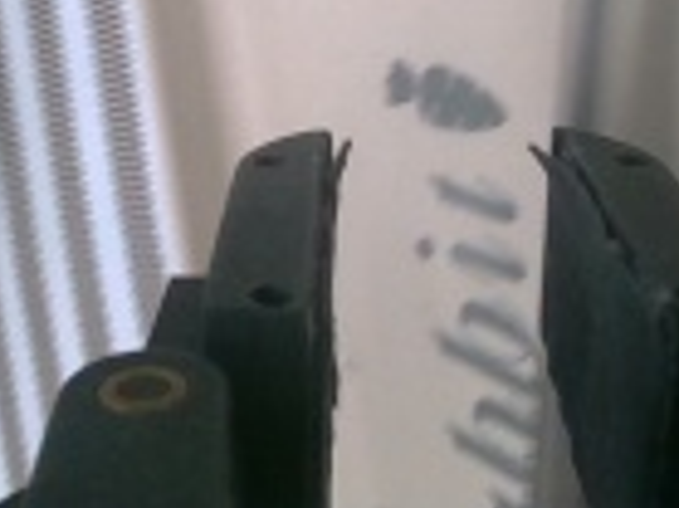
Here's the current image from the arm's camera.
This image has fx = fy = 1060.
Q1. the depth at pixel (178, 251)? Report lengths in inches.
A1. approximately 7.5 in

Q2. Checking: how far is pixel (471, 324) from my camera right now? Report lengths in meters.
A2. approximately 0.145 m

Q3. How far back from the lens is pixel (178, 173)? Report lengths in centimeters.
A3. approximately 17.0 cm

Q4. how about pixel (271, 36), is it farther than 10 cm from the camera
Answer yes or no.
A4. yes

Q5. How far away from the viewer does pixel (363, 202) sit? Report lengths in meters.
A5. approximately 0.155 m

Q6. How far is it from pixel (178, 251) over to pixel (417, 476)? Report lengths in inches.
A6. approximately 2.4 in

